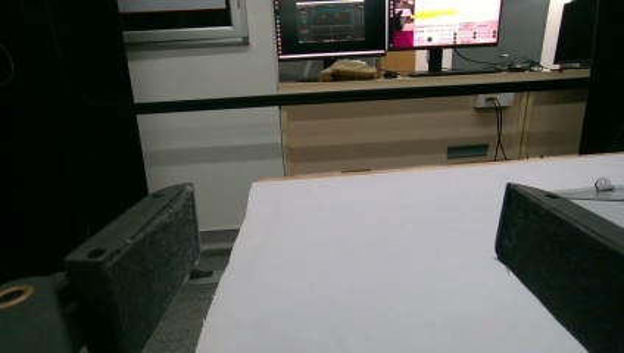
Give a pixel on a wooden desk, and its distance along the optical axis in feet.
Answer: column 412, row 125, 4.8 ft
Who's farther from the camera here, point column 462, row 252 or point column 486, row 140?
Answer: Point column 486, row 140.
